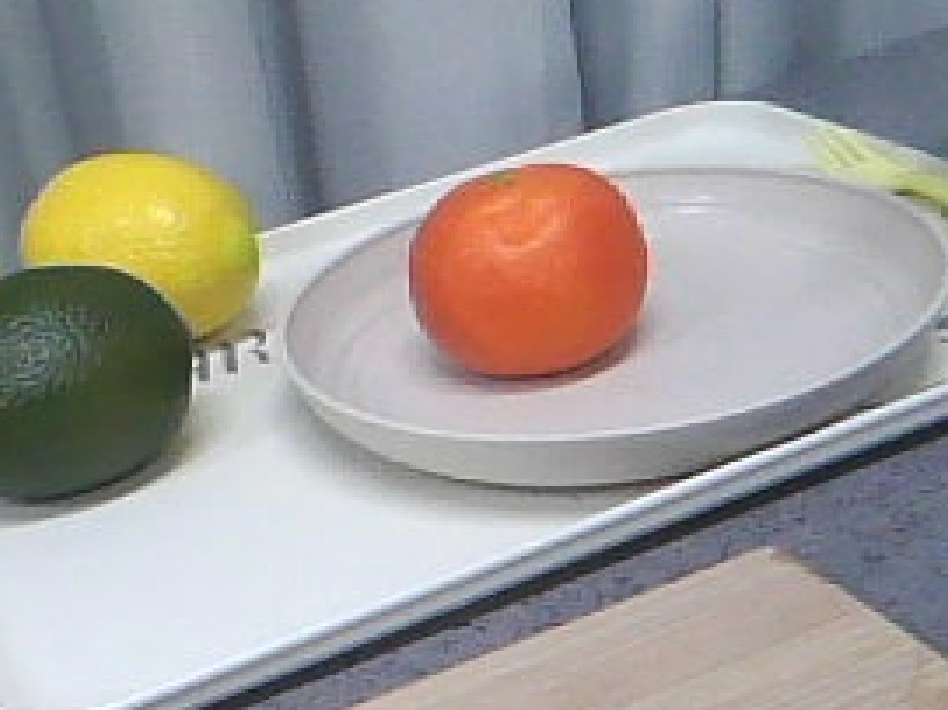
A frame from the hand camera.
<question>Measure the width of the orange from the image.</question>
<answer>6.8 cm</answer>
